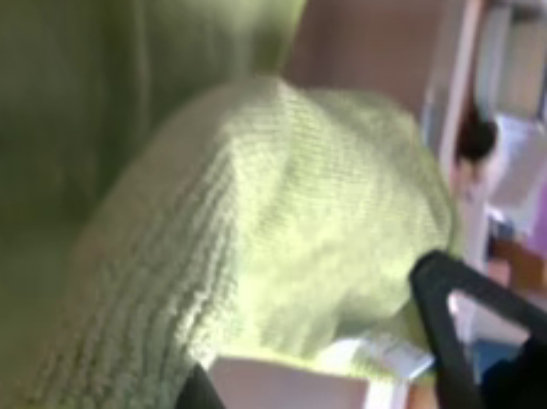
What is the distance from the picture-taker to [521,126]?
137.9 cm

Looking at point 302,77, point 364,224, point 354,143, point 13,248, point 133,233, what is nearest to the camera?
point 133,233

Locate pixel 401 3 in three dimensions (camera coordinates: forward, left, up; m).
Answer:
(0.698, -0.108, 0.174)

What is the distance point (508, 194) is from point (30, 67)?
1.27 m

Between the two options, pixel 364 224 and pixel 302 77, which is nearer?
pixel 364 224

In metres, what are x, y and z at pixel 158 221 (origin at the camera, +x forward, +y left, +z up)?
(0.122, 0.018, -0.003)

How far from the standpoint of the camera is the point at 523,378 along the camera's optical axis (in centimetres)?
31.4

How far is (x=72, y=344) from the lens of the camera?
0.09 metres

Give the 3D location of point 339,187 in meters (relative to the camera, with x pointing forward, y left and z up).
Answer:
(0.239, -0.018, 0.005)

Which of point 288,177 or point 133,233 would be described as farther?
point 288,177

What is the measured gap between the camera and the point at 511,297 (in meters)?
0.31

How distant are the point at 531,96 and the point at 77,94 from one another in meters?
1.21

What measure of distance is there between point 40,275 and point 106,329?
13.3 centimetres

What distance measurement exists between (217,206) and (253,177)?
2.28 inches

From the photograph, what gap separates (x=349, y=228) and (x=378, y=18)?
40.0 centimetres

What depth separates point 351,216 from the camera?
0.26 metres

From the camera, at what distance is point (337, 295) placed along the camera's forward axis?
11.02 inches

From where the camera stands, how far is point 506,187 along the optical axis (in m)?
1.39

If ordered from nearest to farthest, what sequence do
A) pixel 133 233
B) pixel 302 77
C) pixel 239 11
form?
1. pixel 133 233
2. pixel 239 11
3. pixel 302 77

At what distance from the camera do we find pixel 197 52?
0.30 meters

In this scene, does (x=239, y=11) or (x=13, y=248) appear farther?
(x=239, y=11)

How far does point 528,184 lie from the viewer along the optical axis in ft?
4.52
